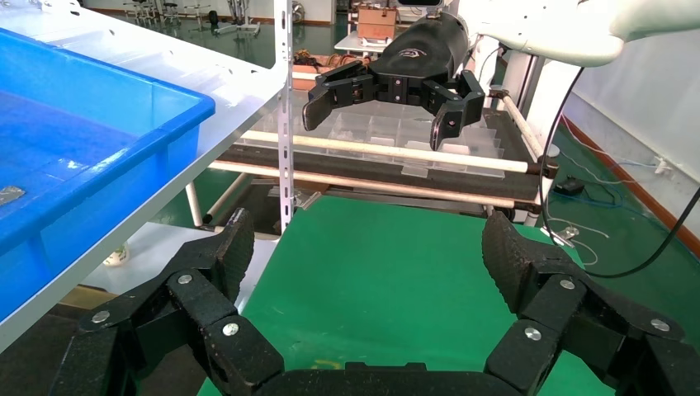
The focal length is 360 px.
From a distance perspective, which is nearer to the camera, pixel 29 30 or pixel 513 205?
pixel 29 30

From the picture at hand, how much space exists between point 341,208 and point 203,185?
1507 millimetres

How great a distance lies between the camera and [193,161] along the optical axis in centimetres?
39.1

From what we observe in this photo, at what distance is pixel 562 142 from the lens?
3.199m

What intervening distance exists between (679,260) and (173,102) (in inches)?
103.03

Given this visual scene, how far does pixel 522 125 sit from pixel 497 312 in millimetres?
805

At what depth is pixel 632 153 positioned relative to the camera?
2.540 m

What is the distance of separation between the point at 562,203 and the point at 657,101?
944mm

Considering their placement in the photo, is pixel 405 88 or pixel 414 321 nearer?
pixel 405 88

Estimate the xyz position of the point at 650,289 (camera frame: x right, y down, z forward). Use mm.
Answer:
(1512, 438, 1792)

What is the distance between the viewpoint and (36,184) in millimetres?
304

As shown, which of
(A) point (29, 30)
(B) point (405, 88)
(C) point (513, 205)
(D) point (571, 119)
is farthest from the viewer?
(D) point (571, 119)

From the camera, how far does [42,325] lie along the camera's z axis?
597mm

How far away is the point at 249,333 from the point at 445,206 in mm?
1007

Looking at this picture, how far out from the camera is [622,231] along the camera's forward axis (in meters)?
2.168

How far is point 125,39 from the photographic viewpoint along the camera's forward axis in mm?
513

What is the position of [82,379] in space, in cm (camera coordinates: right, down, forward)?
(-5.5, 3.6, 7.3)

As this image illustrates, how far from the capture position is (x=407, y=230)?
753mm

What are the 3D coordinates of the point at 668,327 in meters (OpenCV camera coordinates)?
(0.081, 0.032, 0.091)

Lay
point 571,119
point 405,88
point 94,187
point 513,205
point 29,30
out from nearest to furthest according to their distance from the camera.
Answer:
point 94,187
point 405,88
point 29,30
point 513,205
point 571,119

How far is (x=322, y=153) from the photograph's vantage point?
3.545 feet

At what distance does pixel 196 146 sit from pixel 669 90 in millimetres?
3032

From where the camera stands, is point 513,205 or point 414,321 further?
point 513,205
